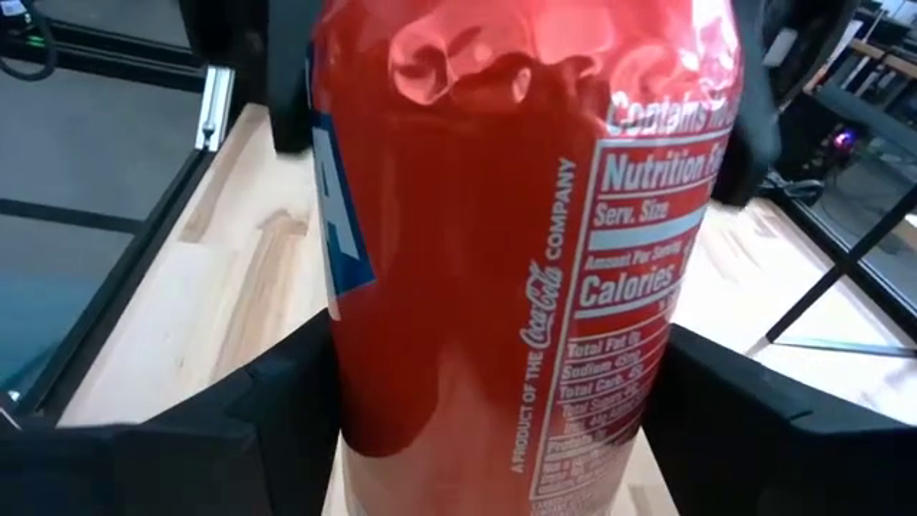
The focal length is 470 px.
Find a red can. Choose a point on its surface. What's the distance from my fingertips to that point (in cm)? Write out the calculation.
Where the fingertips would meet: at (501, 333), depth ≈ 10.9 cm
Red can: at (523, 119), depth ≈ 5.4 cm
Ahead = object depth - fingertip depth = 5.4 - 10.9 = -5.5 cm
Right of the fingertips ≈ -0.3 cm
Down from the fingertips ≈ -3.4 cm
Distance = √(ahead² + right² + down²) = √((-5.5)² + (-0.3)² + (-3.4)²) = 6.5 cm
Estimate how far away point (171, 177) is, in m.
0.399
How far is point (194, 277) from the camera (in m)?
0.325
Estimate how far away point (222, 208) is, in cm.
38.6
